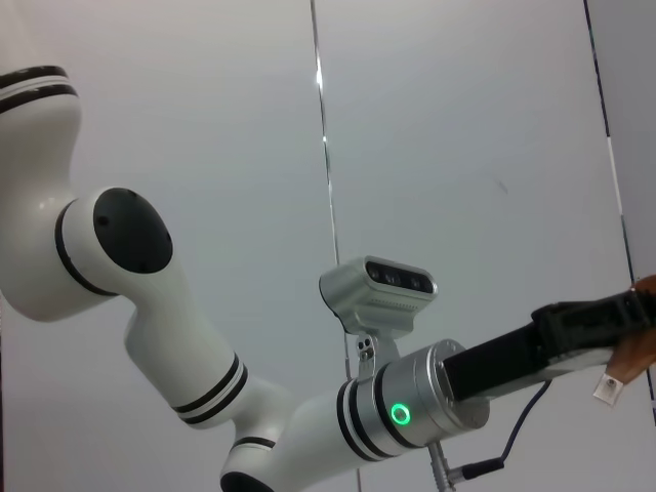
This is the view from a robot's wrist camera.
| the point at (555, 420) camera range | 839 mm. |
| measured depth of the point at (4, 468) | 735 mm. |
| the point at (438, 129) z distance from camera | 881 mm. |
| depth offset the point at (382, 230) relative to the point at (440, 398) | 401 mm. |
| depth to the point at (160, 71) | 844 mm. |
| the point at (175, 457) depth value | 762 mm. |
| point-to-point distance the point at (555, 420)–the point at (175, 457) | 495 mm. |
